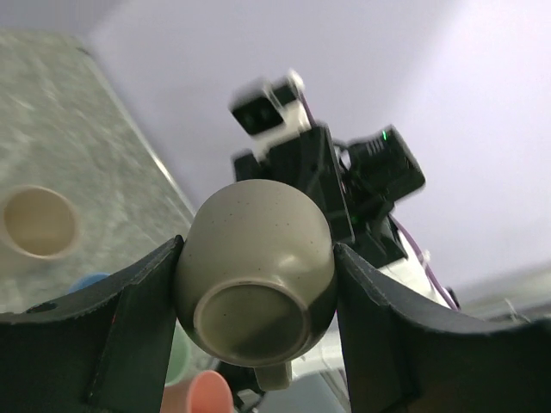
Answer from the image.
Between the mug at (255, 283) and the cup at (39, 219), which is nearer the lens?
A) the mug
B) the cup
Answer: A
